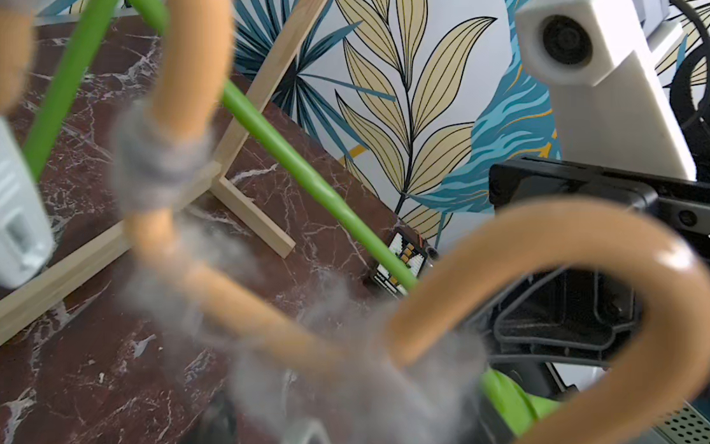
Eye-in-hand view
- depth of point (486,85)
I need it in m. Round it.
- Maybe 0.68 meters.
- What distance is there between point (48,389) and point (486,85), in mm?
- Best guess: 648 millimeters.
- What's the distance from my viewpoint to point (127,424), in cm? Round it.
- Depth: 37 centimeters.
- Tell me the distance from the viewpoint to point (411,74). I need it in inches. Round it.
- I'd say 28 inches.
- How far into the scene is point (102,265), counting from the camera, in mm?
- It's about 406 millimeters away.
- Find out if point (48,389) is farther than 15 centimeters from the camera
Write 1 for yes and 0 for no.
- 1
